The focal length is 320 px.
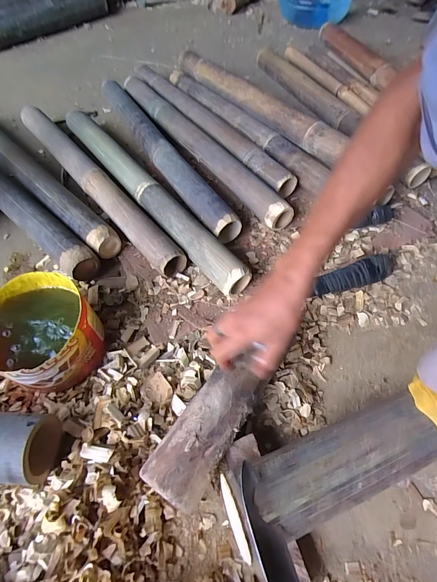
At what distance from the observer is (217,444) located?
0.369m

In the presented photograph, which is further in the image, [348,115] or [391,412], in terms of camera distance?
[348,115]

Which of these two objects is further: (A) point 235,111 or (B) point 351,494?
(A) point 235,111

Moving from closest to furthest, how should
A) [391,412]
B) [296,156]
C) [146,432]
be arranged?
[391,412]
[146,432]
[296,156]

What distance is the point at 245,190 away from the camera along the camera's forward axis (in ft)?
2.028

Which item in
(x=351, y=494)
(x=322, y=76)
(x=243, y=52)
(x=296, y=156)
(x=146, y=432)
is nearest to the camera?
(x=351, y=494)

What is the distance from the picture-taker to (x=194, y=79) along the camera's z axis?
85.9cm

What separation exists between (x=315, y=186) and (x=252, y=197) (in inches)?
5.14

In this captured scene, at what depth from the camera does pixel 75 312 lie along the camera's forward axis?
18.24 inches

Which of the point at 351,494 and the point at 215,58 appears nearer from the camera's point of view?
the point at 351,494

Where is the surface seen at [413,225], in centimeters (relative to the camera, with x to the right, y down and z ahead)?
(37.9, -12.7, 61.7)

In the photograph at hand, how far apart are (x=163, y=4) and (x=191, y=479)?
1750 millimetres

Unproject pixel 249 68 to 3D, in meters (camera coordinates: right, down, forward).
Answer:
(0.100, -0.717, 1.020)

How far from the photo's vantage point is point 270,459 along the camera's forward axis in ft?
1.122

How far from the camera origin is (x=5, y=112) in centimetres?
89.9

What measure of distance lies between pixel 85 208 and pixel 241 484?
53.5 centimetres

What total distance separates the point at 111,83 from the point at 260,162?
540mm

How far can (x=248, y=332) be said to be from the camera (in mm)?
341

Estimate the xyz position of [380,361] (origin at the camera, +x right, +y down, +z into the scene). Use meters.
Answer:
(0.251, 0.109, 0.490)

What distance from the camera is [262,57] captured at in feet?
3.142

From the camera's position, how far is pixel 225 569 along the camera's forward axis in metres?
0.360

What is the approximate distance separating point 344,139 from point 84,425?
2.086 feet

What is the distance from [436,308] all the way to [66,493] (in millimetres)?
599
